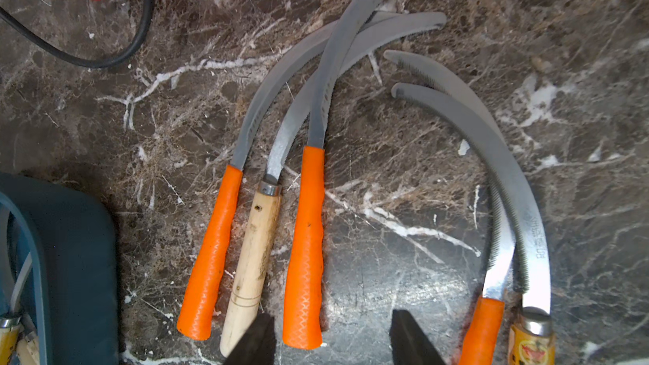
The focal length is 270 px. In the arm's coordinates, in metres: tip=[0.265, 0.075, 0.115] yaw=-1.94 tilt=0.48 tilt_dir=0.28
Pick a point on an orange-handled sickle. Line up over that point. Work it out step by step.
Orange-handled sickle: at (195, 316)
Spot straight below the gripper: (378, 235)
Error right in the image ≈ -0.152 m
Error up in the image ≈ -0.075 m
Image right, in the arm's axes = (cos(yaw), sin(yaw)) = (cos(-1.94), sin(-1.94)) = (-0.361, -0.933)
Image up, in the arm's axes = (-sin(yaw), cos(yaw)) = (0.933, -0.361)
Move = error right × image right + error up × image up = -0.152 × (-0.361, -0.933) + (-0.075) × (0.933, -0.361) = (-0.015, 0.169) m
New position = tip + move = (0.265, 0.075) + (-0.015, 0.169) = (0.250, 0.244) m
Distance to move = √((-0.015)² + 0.169²) = 0.170 m
Already lined up (within 0.02 m)? 0.170 ≥ 0.02, so no
